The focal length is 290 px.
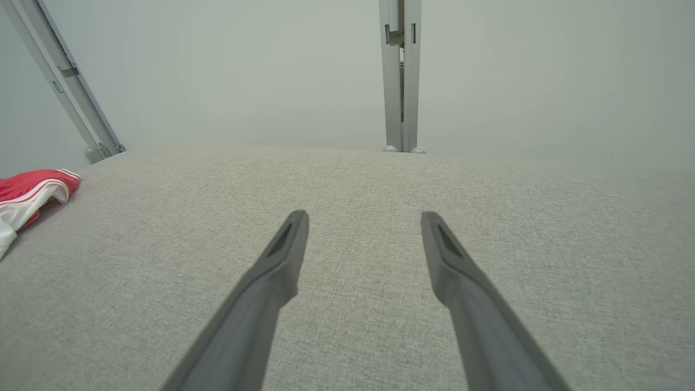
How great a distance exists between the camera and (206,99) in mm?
793

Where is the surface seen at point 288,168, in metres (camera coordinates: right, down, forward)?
(-0.078, -0.035, 0.381)

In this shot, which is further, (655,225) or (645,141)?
(645,141)

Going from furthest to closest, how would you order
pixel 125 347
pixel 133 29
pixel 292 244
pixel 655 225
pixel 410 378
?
1. pixel 133 29
2. pixel 655 225
3. pixel 125 347
4. pixel 410 378
5. pixel 292 244

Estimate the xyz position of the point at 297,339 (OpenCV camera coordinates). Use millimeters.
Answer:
(-31, 91, 182)

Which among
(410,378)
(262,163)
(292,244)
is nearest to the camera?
(292,244)

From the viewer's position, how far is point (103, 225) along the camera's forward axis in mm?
320

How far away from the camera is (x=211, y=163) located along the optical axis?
424 mm

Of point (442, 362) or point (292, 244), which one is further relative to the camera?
point (442, 362)

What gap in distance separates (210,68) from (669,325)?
889 millimetres

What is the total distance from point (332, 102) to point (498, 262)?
1.854 ft

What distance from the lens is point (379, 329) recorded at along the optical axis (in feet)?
0.590

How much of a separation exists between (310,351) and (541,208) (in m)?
0.231

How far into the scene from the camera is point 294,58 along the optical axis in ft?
2.144

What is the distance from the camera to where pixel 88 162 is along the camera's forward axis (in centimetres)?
95.2

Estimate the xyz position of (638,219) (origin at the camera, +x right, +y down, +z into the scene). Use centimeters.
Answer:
(25.1, 2.1, 23.3)

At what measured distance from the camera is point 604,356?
0.491 feet

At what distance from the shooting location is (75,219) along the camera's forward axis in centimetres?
33.9

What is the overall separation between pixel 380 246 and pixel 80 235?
0.329 metres

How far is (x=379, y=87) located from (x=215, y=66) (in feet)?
1.397

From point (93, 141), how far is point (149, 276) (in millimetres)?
1027

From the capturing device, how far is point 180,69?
30.06 inches

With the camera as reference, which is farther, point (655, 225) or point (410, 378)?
point (655, 225)
